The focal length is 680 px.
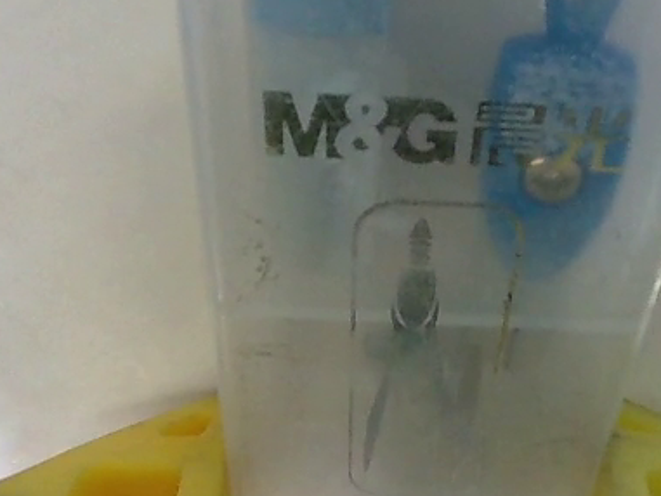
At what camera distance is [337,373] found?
70mm

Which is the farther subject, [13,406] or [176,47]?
[13,406]

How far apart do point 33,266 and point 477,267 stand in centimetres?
5.4

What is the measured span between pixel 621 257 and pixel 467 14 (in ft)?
0.09

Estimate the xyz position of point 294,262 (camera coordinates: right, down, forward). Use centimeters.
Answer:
(-0.3, 0.1, 6.4)

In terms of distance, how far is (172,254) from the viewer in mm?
83

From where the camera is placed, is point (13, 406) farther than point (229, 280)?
Yes

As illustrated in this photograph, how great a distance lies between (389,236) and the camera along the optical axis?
0.06 meters

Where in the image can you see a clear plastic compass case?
(422, 118)

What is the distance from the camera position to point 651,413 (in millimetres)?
82

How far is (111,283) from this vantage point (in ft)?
0.28

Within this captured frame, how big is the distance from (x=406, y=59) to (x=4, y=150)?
47 millimetres

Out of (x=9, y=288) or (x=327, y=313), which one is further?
(x=9, y=288)

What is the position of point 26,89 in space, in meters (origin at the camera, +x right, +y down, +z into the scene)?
(-0.031, -0.016, 0.072)

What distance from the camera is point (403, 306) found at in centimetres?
6.5

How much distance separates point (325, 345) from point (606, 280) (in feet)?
0.09

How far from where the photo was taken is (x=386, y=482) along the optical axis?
0.08 m

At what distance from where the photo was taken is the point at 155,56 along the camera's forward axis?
2.69 inches
